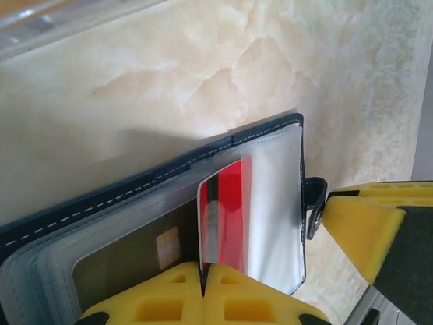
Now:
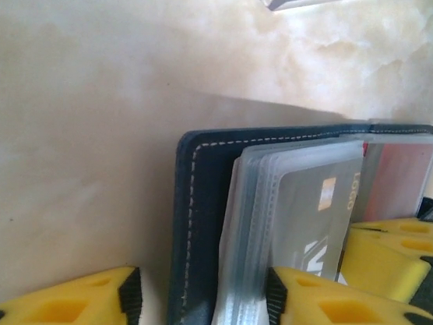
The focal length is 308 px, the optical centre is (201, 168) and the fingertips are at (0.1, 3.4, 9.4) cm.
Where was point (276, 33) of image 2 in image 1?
[3, 95]
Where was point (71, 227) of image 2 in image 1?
out of view
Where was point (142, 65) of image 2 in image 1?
out of view
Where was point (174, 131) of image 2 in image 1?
out of view
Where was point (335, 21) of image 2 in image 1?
[107, 51]
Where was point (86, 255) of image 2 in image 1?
out of view
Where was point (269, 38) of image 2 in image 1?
out of view
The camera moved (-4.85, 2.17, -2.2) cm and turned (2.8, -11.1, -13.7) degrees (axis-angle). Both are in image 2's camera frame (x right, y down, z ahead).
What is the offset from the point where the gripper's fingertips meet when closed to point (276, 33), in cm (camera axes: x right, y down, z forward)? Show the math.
Same point in image 1: (3, 95)
Lens distortion: small
With the camera's turn undone = (3, 95) rotated by (-2.8, 11.1, 13.7) degrees = (98, 83)
Disparity in x = 98 − 276 = -178 px
Pixels from centre = 98 − 201 = -103 px
Depth = (focal length × move right − pixels from centre × move ahead) ÷ disparity = (308 × (-4.85) − (-103) × (-2.2)) ÷ (-178) = (-1493.8 − 226.6) ÷ (-178) = -1720.4 ÷ (-178) = 9.7 cm
Right of the camera = (x − centre x) × depth ÷ focal length = (276 − 201) × 9.7 ÷ 308 = 2.4 cm
Down from the camera = (y − centre y) × depth ÷ focal length = (33 − 168) × 9.7 ÷ 308 = -4.3 cm
Offset = (right, down, depth) − fingertips = (2.4, -4.3, 9.7) − (0.1, 3.4, 9.4) = (2.3, -7.7, 0.3) cm
Between the fingers? no
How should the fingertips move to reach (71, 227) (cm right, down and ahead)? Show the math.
Same point in image 1: out of view, so can't triangulate
Depth ≈ 7.8 cm
Right of the camera = (x − centre x) × depth ÷ focal length = (71 − 201) × 7.8 ÷ 308 = -3.3 cm
Down from the camera = (y − centre y) × depth ÷ focal length = (227 − 168) × 7.8 ÷ 308 = 1.5 cm
Offset = (right, down, depth) − fingertips = (-3.3, 1.5, 7.8) − (0.1, 3.4, 9.4) = (-3.4, -1.9, -1.6) cm
Between the fingers? no
